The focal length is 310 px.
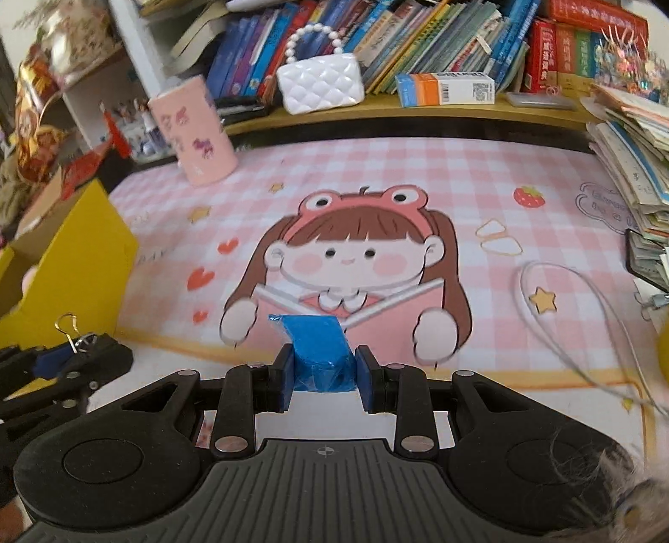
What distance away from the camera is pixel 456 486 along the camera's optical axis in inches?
1.71

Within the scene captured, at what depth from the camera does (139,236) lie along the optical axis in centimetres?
39.7

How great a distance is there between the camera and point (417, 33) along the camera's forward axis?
36.7 cm

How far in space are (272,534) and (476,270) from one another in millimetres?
250

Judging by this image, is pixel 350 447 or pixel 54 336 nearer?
pixel 350 447

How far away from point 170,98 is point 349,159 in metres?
0.26

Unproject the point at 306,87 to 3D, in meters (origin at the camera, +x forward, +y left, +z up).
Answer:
(0.418, 0.040, 0.277)

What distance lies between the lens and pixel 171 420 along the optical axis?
5.9cm

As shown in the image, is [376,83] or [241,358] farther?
[376,83]

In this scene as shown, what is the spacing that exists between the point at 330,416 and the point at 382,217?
199mm

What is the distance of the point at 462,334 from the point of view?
8.31 inches

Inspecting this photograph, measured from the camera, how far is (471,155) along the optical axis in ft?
1.19

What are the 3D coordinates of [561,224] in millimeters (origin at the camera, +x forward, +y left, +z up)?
(258, -230, 48)

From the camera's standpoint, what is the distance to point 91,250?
0.27m

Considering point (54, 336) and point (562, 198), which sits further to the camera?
point (562, 198)

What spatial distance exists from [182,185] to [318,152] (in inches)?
9.22

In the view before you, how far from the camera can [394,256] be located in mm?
274
